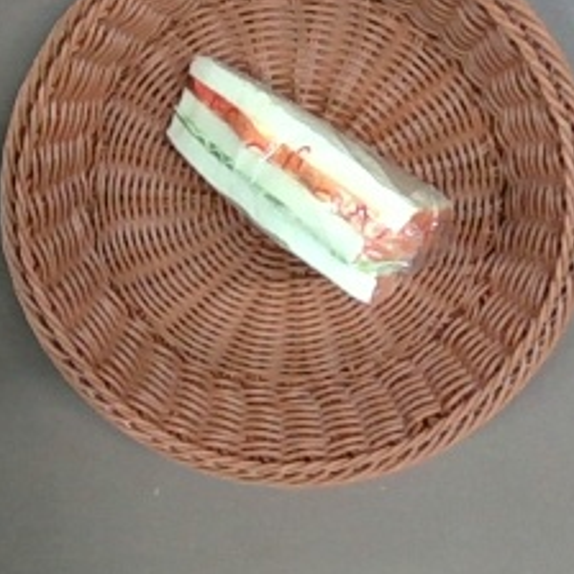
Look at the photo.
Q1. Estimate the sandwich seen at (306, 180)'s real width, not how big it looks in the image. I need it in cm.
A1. Roughly 5.5 centimeters

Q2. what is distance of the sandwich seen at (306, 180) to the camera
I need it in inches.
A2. Roughly 17.2 inches

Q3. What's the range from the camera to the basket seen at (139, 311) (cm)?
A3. Roughly 55.4 centimeters

